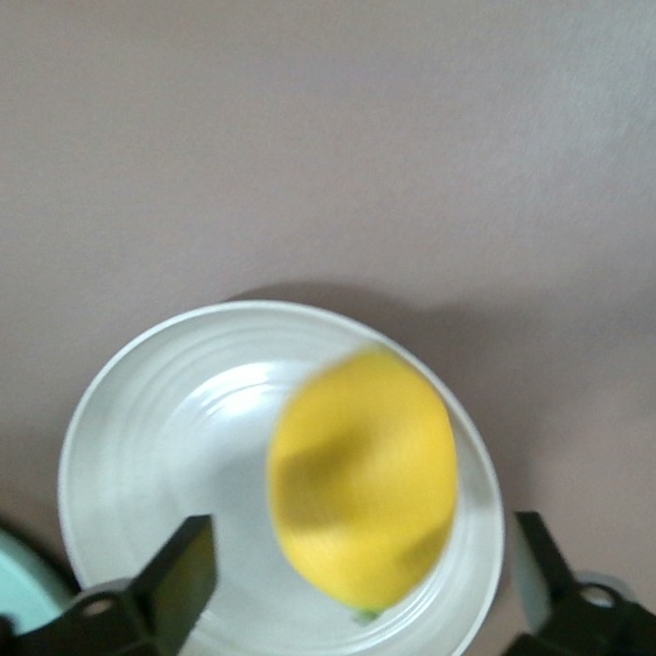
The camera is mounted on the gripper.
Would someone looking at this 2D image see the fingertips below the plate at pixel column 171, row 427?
Yes

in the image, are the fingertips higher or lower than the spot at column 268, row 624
Higher

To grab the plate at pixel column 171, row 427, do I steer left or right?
Left

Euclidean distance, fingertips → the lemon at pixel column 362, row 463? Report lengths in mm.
About 20 millimeters

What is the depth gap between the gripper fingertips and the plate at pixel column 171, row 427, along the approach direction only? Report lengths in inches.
About 3.6 inches

